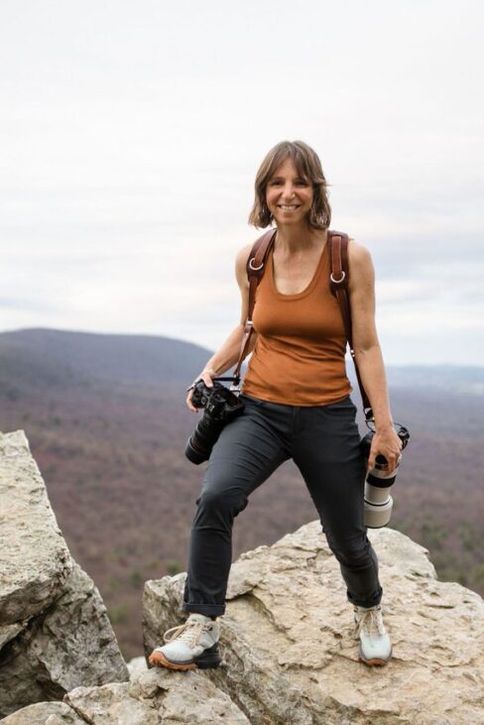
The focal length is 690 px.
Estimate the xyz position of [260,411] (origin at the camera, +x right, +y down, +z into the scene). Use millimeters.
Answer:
(99, 257, 3663)

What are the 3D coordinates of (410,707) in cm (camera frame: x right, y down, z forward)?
(98, 201, 391)

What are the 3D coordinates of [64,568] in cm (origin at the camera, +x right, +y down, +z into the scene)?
(-115, 135, 454)

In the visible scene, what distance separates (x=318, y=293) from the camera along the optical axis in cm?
360

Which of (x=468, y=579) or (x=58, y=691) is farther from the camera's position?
(x=468, y=579)

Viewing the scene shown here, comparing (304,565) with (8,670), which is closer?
(8,670)

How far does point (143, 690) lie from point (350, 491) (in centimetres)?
152

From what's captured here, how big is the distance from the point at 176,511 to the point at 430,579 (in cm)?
5293

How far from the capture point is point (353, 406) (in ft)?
12.2

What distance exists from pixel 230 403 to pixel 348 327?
0.75m

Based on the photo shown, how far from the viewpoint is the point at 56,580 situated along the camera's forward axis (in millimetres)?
4425

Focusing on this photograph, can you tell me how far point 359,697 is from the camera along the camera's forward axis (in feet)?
13.0

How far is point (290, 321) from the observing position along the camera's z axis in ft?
11.9

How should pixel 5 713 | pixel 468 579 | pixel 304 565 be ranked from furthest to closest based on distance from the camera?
pixel 468 579 → pixel 304 565 → pixel 5 713

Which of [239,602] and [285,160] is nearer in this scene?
[285,160]

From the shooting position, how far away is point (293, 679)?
411cm

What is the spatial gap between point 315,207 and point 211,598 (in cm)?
211

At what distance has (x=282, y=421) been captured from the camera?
3.60 metres

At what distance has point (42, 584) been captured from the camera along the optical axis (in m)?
4.33

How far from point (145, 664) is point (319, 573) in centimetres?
329

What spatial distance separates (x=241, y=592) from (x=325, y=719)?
4.23ft

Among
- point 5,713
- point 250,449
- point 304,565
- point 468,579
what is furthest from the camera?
point 468,579

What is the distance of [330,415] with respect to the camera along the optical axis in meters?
3.62
